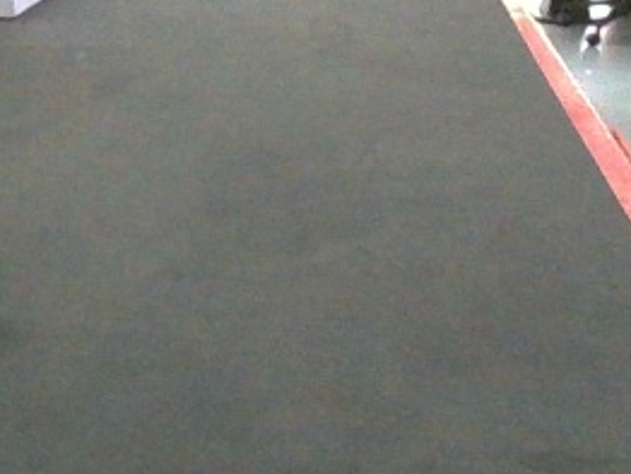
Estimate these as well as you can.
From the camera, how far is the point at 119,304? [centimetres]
Its depth is about 58.6 centimetres.

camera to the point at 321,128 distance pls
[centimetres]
87.6 centimetres or so.

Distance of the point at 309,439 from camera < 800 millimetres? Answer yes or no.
Yes

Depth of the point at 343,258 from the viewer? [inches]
Close to 25.3 inches.

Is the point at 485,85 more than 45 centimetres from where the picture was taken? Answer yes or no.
Yes

